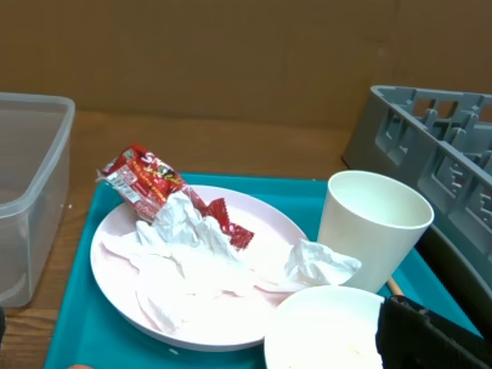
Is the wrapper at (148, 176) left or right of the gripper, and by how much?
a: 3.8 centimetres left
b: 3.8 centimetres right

a

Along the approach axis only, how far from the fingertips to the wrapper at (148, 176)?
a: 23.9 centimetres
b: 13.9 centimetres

a

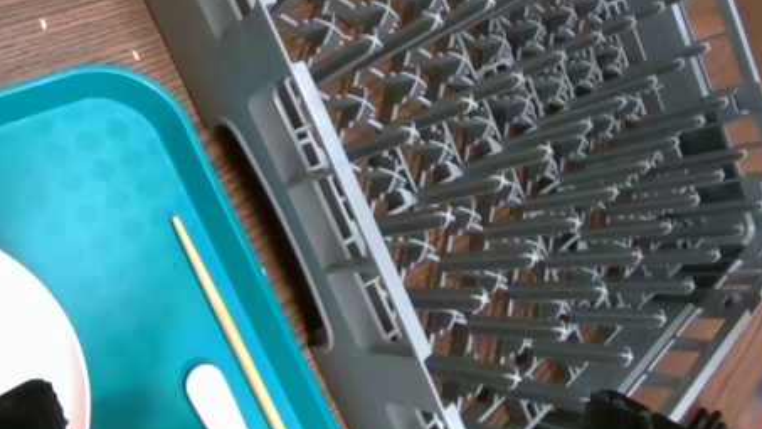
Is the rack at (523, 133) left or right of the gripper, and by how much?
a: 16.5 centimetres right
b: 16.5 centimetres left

a

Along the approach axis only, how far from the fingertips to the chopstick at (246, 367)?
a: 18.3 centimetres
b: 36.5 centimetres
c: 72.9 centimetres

a

